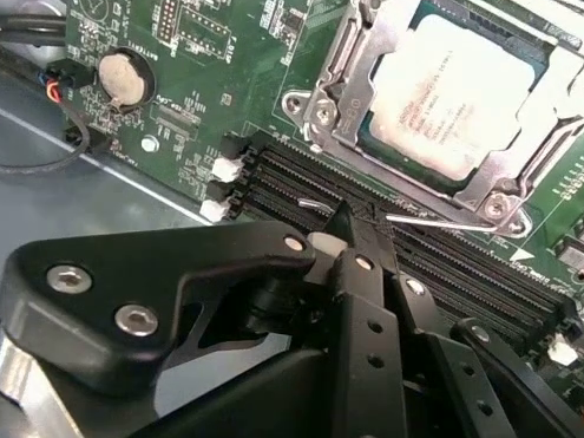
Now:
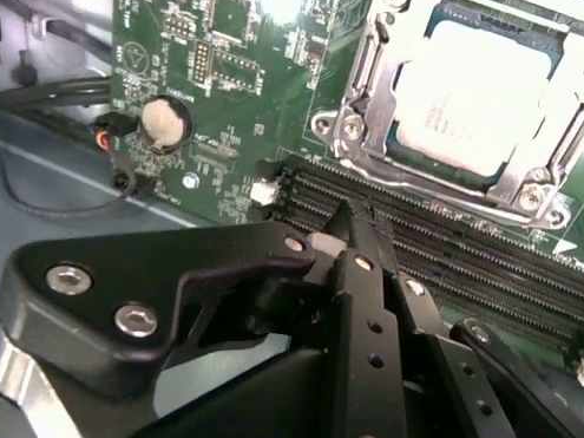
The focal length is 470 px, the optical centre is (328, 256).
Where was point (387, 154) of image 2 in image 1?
[358, 144]
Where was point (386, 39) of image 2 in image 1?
[369, 24]
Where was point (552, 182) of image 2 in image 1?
[519, 193]
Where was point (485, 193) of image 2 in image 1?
[452, 196]
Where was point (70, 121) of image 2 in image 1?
[17, 58]
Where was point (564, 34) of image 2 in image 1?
[552, 47]
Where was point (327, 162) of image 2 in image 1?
[295, 143]
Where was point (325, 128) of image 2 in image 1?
[296, 107]
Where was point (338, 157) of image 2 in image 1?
[307, 141]
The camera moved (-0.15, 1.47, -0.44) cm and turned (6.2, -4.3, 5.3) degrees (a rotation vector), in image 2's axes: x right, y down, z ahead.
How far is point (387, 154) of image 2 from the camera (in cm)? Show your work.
In image 1: (358, 144)
Lens distortion: small
With the camera's turn undone = (358, 144) rotated by (-6.2, 4.3, -5.3) degrees = (385, 192)
Parallax in y = 192 − 154 = 38 px
Pixels from centre = 192 − 256 = -64 px
Depth = (focal length × move down − pixels from centre × move ahead) ÷ parallax = (470 × 1.47 − (-64) × (-0.44)) ÷ 38 = (690.9 − 28.16) ÷ 38 = 662.74 ÷ 38 = 17.4 cm
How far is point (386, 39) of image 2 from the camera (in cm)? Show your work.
In image 1: (369, 24)
Lens distortion: small
With the camera's turn undone = (369, 24) rotated by (-6.2, 4.3, -5.3) degrees = (384, 79)
Parallax in y = 79 − 39 = 40 px
Pixels from centre = 79 − 256 = -177 px
Depth = (focal length × move down − pixels from centre × move ahead) ÷ parallax = (470 × 1.47 − (-177) × (-0.44)) ÷ 40 = (690.9 − 77.88) ÷ 40 = 613.02 ÷ 40 = 15.3 cm
